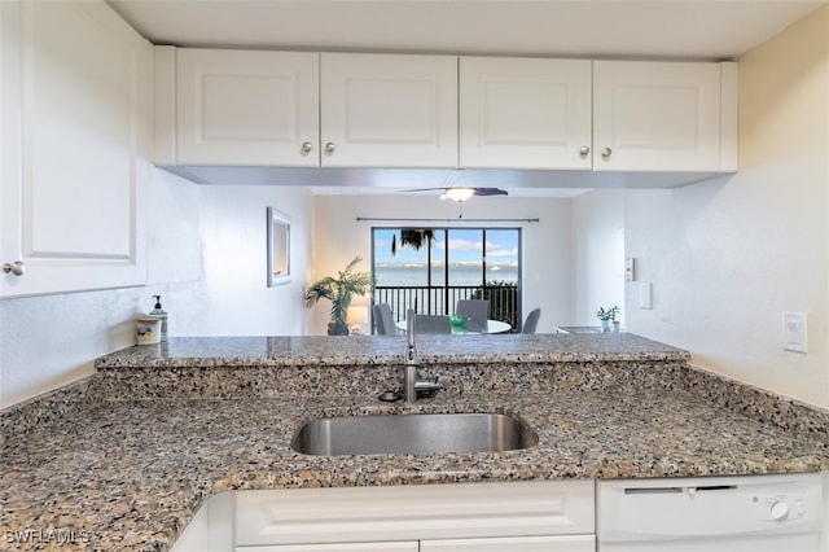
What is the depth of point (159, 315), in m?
1.74
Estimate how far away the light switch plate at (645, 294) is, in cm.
191.3
